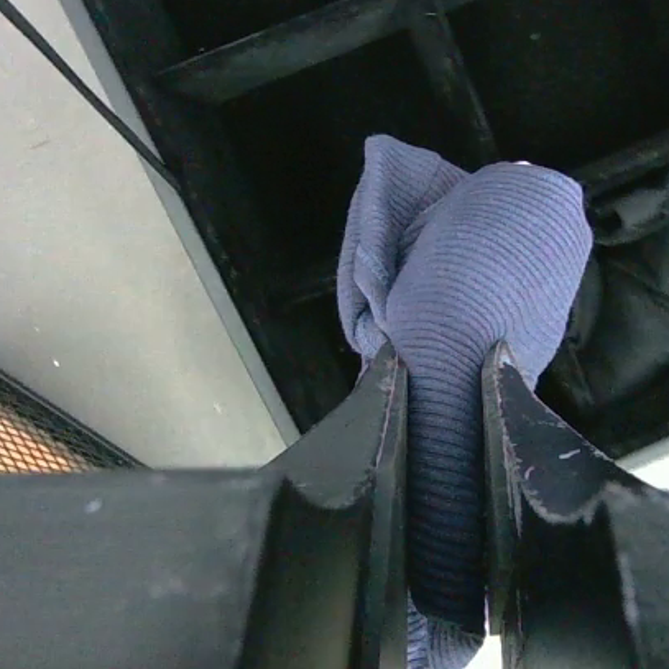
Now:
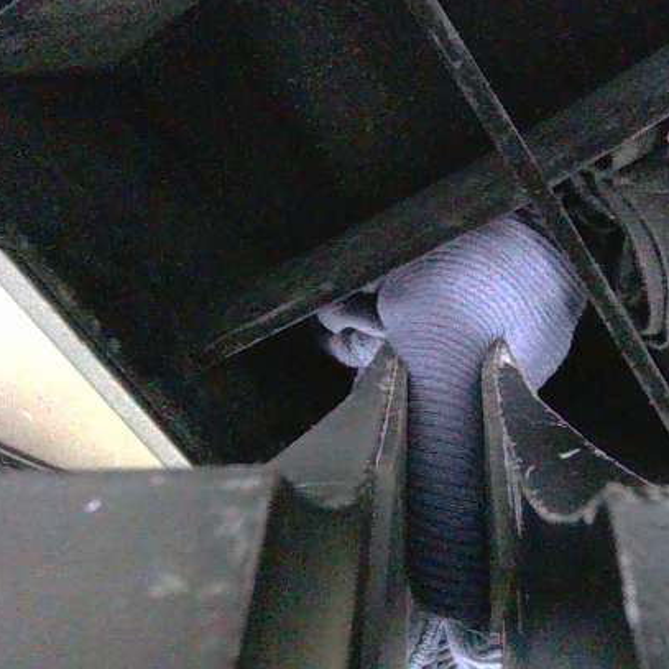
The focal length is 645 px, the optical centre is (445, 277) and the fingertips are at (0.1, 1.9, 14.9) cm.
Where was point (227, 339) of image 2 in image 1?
[299, 288]
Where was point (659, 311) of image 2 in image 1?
[578, 319]
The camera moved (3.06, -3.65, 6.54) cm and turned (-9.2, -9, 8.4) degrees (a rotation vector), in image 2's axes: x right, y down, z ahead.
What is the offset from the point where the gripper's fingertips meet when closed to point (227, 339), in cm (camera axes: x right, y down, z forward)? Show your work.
In image 1: (299, 288)
Lens distortion: small
With the camera's turn undone = (299, 288) rotated by (9.2, 9, -8.4) degrees = (397, 199)
Disparity in x = 397 − 227 = 170 px
Pixels from centre = 397 − 445 = -48 px
Depth = (focal length × move right − pixels from centre × move ahead) ÷ disparity = (645 × 3.06 − (-48) × 6.54) ÷ 170 = (1973.7 − (-313.92)) ÷ 170 = 2287.62 ÷ 170 = 13.5 cm
Right of the camera = (x − centre x) × depth ÷ focal length = (227 − 445) × 13.5 ÷ 645 = -4.6 cm
Down from the camera = (y − centre y) × depth ÷ focal length = (339 − 277) × 13.5 ÷ 645 = 1.3 cm
From the fingertips = (right, down, depth) − fingertips = (-4.6, 1.3, 13.5) − (0.1, 1.9, 14.9) = (-4.7, -0.6, -1.4) cm
Between the fingers? maybe
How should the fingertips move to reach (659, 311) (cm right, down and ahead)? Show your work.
In image 1: (578, 319)
Lens distortion: small
With the camera's turn undone = (578, 319) rotated by (9.2, 9, -8.4) degrees = (686, 186)
Disparity in y = 186 − 311 = -125 px
Pixels from centre = 186 − 277 = -91 px
Depth = (focal length × move down − pixels from centre × move ahead) ÷ disparity = (645 × (-3.65) − (-91) × 6.54) ÷ (-125) = (-2354.25 − (-595.14)) ÷ (-125) = -1759.11 ÷ (-125) = 14.1 cm
Right of the camera = (x − centre x) × depth ÷ focal length = (659 − 445) × 14.1 ÷ 645 = 4.7 cm
Down from the camera = (y − centre y) × depth ÷ focal length = (311 − 277) × 14.1 ÷ 645 = 0.7 cm
From the fingertips = (right, down, depth) − fingertips = (4.7, 0.7, 14.1) − (0.1, 1.9, 14.9) = (4.6, -1.2, -0.8) cm
Between the fingers? maybe
